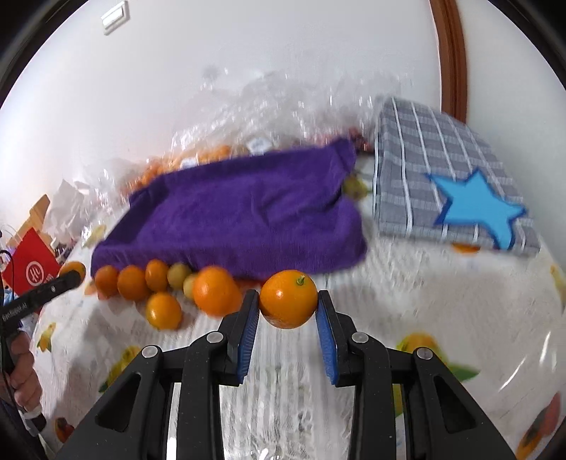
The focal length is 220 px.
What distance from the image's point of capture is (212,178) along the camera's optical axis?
35.6 centimetres

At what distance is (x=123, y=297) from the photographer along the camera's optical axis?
187 mm

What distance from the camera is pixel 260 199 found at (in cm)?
28.1

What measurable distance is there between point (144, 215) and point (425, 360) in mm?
399

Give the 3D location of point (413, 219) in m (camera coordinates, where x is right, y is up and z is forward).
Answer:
(0.126, 0.022, 0.191)

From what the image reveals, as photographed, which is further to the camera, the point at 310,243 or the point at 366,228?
the point at 366,228

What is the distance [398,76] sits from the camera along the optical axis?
11.15 inches

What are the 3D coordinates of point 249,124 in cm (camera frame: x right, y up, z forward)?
(-7.5, 23.3, 38.9)

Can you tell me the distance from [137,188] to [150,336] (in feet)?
1.196

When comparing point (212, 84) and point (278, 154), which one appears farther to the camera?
point (212, 84)

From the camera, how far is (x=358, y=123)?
303mm

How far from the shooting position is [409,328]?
0.456 ft

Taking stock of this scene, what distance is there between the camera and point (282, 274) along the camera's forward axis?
113 mm

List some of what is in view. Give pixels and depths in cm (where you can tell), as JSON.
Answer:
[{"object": "red packet", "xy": [30, 269]}, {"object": "fruit-print tablecloth", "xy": [425, 301], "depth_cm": 15.1}, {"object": "blue star", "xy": [456, 188], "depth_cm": 21.3}, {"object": "green stem", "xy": [300, 281], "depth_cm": 10.9}]

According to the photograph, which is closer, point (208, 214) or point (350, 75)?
point (208, 214)

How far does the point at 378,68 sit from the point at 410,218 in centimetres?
41.7

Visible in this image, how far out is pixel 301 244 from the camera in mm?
174

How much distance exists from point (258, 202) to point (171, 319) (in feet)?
0.579
